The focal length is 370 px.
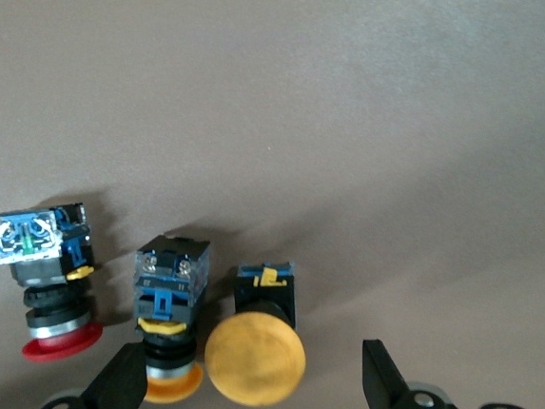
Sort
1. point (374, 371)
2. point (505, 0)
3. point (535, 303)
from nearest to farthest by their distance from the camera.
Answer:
point (374, 371), point (505, 0), point (535, 303)

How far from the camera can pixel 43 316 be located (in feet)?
0.608

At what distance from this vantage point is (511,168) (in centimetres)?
19.1

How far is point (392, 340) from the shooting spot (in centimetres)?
21.1

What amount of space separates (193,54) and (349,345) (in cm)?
18.2

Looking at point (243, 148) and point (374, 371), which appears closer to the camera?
point (374, 371)

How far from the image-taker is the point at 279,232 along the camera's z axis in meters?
0.204

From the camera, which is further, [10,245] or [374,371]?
[10,245]

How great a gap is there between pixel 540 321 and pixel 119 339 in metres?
0.246

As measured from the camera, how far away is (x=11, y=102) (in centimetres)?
19.8

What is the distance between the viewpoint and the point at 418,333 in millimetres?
209

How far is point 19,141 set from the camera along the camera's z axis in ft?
0.662

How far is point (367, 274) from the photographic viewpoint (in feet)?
0.672

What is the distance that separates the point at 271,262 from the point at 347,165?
0.068 m

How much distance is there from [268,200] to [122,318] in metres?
0.113

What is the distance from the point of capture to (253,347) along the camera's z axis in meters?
0.136

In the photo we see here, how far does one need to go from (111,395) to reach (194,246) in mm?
85

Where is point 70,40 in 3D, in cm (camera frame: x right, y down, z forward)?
(-10.4, -8.4, 19.2)

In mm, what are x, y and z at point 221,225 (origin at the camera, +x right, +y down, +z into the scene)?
(-28, 12, 205)

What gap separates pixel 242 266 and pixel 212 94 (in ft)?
0.302

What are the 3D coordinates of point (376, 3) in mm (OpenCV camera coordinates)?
(51, -99, 182)

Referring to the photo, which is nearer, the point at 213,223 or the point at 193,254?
the point at 193,254

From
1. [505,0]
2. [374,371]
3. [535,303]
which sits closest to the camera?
[374,371]
